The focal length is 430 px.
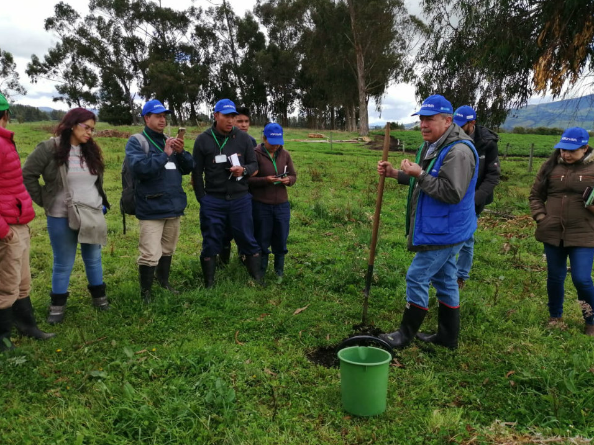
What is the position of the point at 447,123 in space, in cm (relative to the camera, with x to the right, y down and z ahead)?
(124, -81, 357)

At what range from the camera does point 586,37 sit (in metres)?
9.14

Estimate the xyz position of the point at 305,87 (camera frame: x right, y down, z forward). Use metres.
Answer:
(0.99, -15.78, 50.85)

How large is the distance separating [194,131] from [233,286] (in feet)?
101

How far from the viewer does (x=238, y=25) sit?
49.8 metres

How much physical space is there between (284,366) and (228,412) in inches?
30.2

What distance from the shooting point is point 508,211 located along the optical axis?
10234 millimetres

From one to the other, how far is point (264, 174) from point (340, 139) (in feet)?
98.8

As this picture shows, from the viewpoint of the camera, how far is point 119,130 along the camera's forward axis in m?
30.5

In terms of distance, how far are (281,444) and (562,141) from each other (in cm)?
376

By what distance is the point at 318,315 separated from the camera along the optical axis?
4619 mm

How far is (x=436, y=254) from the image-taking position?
3626 millimetres

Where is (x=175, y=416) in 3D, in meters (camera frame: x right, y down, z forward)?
(-0.81, 1.30, 2.89)

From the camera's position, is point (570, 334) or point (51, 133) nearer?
point (570, 334)

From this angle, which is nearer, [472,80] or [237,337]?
[237,337]

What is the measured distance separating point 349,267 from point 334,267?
0.24m

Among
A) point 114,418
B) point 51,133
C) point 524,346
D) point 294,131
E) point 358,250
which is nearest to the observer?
point 114,418

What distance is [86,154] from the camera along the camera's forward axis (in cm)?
423

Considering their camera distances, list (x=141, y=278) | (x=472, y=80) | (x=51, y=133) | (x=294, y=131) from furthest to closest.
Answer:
(x=294, y=131)
(x=51, y=133)
(x=472, y=80)
(x=141, y=278)

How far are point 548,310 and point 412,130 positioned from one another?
48660 mm

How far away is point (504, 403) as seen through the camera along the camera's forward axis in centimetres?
321

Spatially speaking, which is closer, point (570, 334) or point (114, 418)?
point (114, 418)

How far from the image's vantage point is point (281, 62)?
155ft
